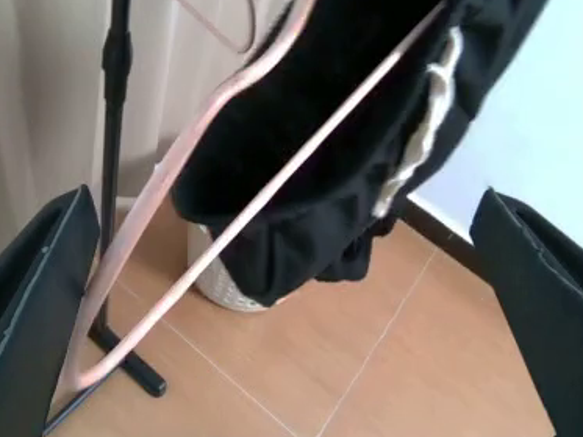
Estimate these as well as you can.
3D distance between pixel (177, 24) and pixel (230, 406) - 34.7 in
spatial distance pixel (280, 334) to pixel (132, 415) - 17.1 in
pixel (132, 415) z distance from camera - 44.2 in
pixel (230, 406) depth - 47.7 in
camera range gap pixel (193, 2) over pixel (47, 46) - 7.0 in
range offset pixel (280, 334) behind pixel (121, 429) - 10.8 in
